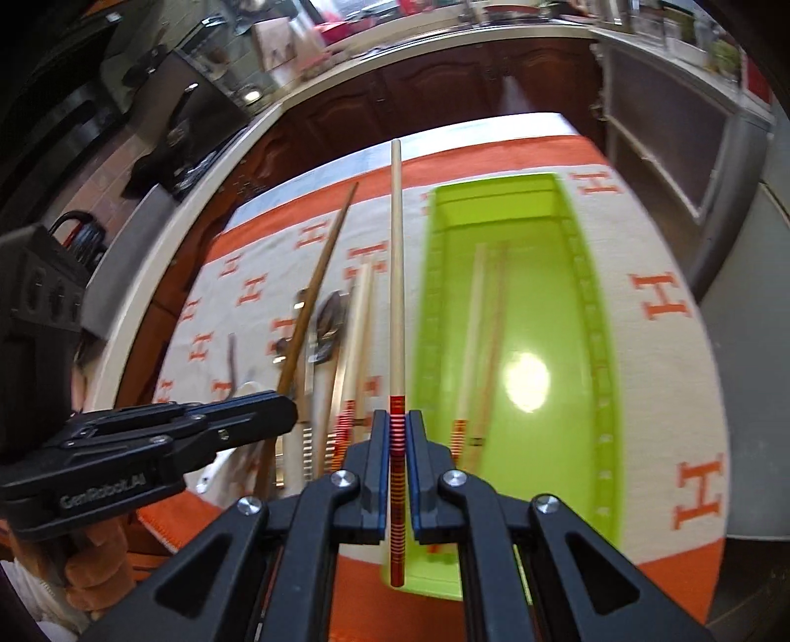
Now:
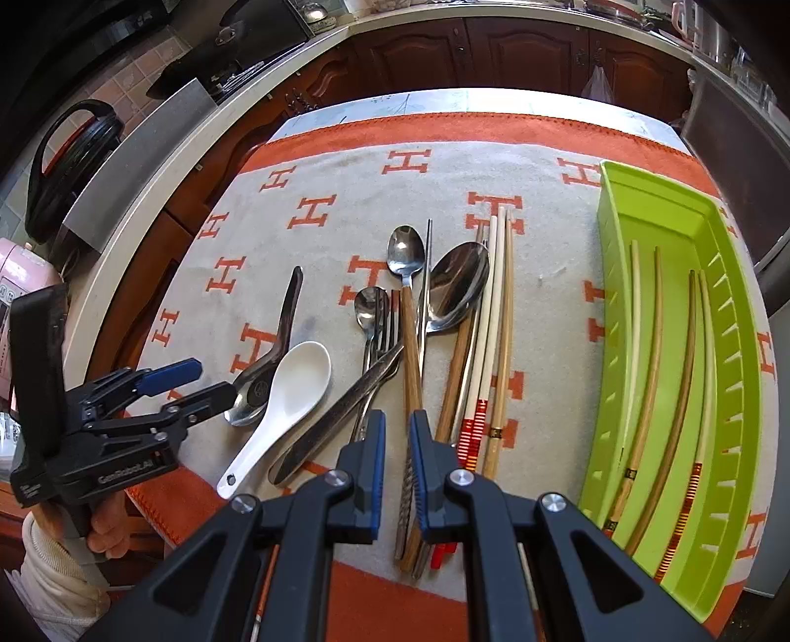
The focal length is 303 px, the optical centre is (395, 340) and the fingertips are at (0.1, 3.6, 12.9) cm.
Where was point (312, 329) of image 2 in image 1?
[253, 375]
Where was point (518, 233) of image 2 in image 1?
[380, 272]
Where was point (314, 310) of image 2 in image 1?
[253, 362]
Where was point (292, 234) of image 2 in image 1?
[240, 309]
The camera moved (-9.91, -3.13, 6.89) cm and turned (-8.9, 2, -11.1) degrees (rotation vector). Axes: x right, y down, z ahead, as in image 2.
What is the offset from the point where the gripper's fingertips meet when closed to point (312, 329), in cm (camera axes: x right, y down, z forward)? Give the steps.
In image 1: (253, 375)
Lens distortion: too large to triangulate
Estimated depth ≈ 21.9 cm
Right of the camera ≈ -6.2 cm
Down from the camera ≈ -0.8 cm
From the fingertips = (right, down, depth) - fingertips = (-6.2, -0.8, 21.9) - (0.1, 3.6, 12.9) = (-6.3, -4.4, 9.0) cm
Between the fingers? no
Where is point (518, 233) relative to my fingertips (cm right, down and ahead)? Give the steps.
In image 1: (380, 272)
Lens distortion: too large to triangulate
Estimated depth ≈ 20.4 cm
Right of the camera ≈ 9.2 cm
Down from the camera ≈ -8.1 cm
From the fingertips = (right, down, depth) - fingertips = (9.2, -8.1, 20.4) - (0.1, 3.6, 12.9) = (9.1, -11.7, 7.5) cm
Between the fingers? no
